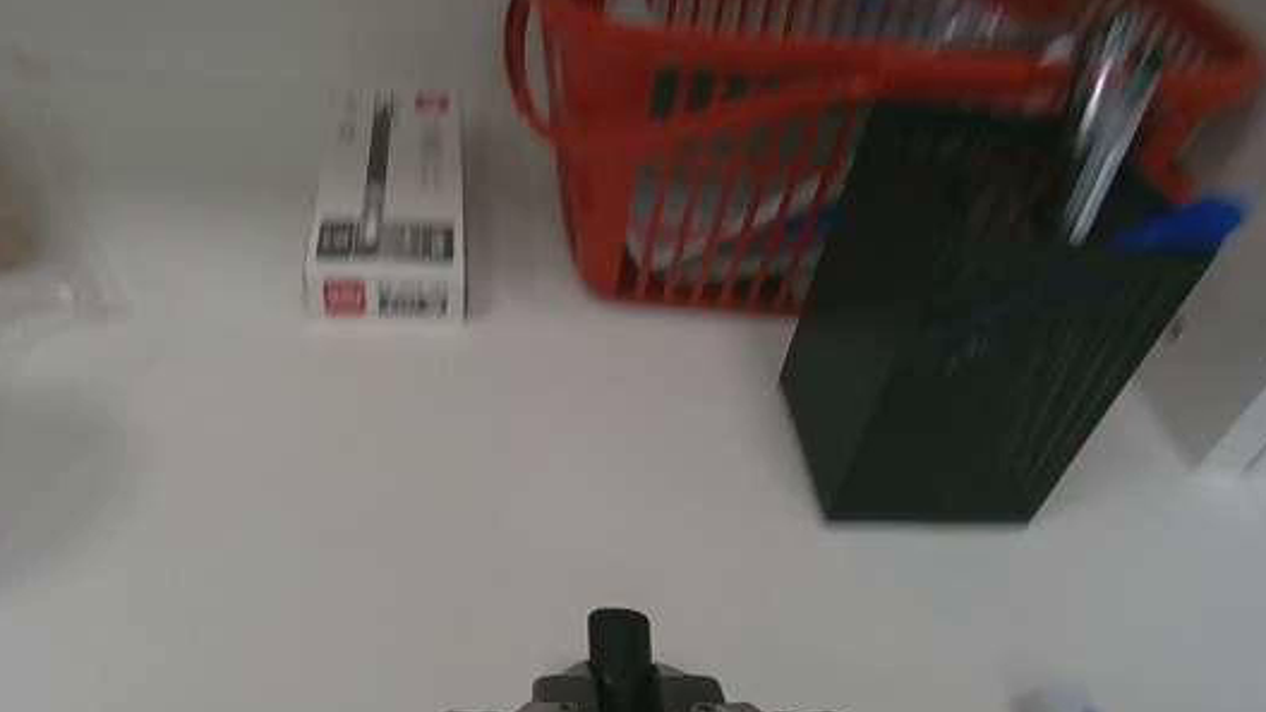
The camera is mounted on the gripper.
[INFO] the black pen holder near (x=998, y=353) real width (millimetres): 96
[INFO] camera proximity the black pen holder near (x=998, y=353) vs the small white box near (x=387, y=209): black pen holder
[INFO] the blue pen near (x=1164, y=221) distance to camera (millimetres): 237
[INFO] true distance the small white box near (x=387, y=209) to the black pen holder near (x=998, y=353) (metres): 0.218
